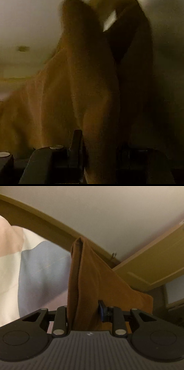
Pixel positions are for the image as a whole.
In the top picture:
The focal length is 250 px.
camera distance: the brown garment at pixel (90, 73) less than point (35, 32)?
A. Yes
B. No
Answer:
A.
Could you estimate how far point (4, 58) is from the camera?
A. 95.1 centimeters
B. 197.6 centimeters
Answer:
B.
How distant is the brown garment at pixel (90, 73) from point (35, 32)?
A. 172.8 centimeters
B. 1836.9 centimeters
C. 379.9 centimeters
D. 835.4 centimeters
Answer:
A.
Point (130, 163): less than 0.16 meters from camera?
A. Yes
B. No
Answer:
A.
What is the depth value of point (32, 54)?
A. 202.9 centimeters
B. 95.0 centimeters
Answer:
A.
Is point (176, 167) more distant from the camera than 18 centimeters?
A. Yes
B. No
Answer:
B.
